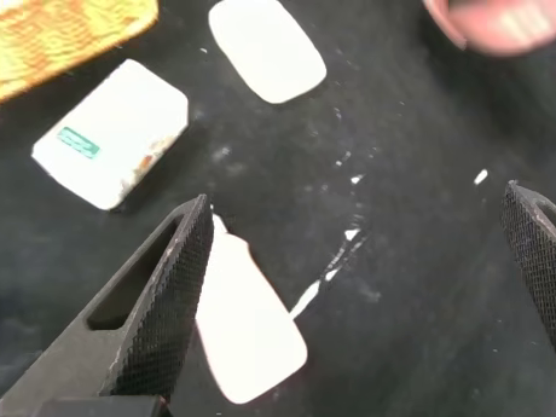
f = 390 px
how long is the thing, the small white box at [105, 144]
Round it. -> 8 centimeters
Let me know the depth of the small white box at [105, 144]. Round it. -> 22 centimeters
